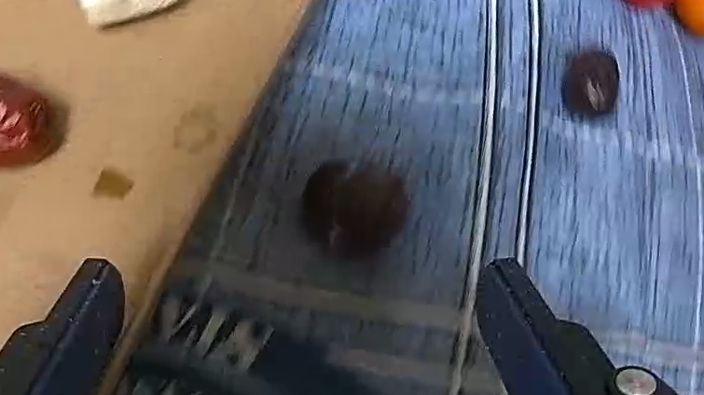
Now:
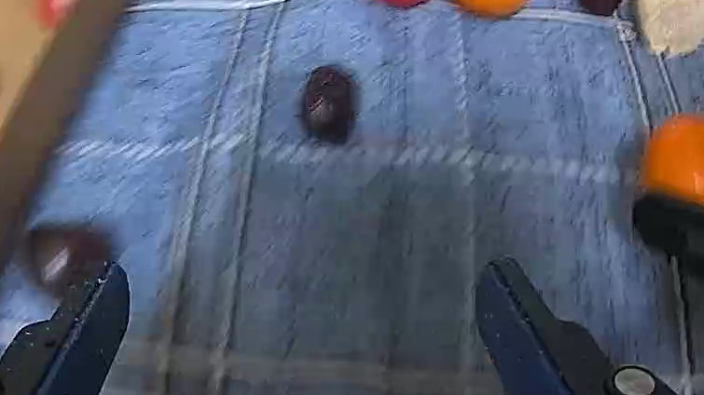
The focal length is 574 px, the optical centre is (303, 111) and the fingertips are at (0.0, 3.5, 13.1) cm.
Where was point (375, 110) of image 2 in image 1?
[627, 100]
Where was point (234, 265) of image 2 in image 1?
[523, 232]
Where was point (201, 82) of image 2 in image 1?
[471, 33]
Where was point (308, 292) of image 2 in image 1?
[587, 265]
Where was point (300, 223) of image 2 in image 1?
[574, 197]
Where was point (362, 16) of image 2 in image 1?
[608, 6]
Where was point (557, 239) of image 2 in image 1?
out of view
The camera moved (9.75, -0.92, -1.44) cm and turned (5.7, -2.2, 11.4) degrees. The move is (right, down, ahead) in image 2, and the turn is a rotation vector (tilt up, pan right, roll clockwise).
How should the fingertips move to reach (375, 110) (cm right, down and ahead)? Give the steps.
Same point in image 1: (627, 100)
Lens distortion: too large to triangulate
Estimated depth ≈ 19.2 cm
Right of the camera = (x - centre x) × depth / focal length = (375 - 303) × 19.2 / 574 = 2.4 cm
Down from the camera = (y - centre y) × depth / focal length = (110 - 111) × 19.2 / 574 = 0.0 cm
Offset = (right, down, depth) - fingertips = (2.4, 0.0, 19.2) - (0.0, 3.5, 13.1) = (2.4, -3.5, 6.1) cm
Would the fingertips close on that exact spot? no
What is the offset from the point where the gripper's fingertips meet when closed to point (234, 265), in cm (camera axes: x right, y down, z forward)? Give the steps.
Same point in image 1: (523, 232)
Lens distortion: large, but it mostly cancels out here
Corrected for the turn = (523, 232) rotated by (-5.7, 2.2, -11.4) degrees = (580, 245)
Parallax in x = 580 - 234 = 346 px
Pixels from centre = 580 - 303 = 277 px
Depth = (focal length × move right - pixels from centre × move ahead) / parallax = (574 × 9.75 - 277 × (-1.44)) / 346 = (5596.5 - (-398.88)) / 346 = 5995.38 / 346 = 17.3 cm
Right of the camera ≈ -2.1 cm
Down from the camera ≈ 4.8 cm
Offset = (right, down, depth) - fingertips = (-2.1, 4.8, 17.3) - (0.0, 3.5, 13.1) = (-2.1, 1.3, 4.2) cm
Would the fingertips close on that exact spot? no
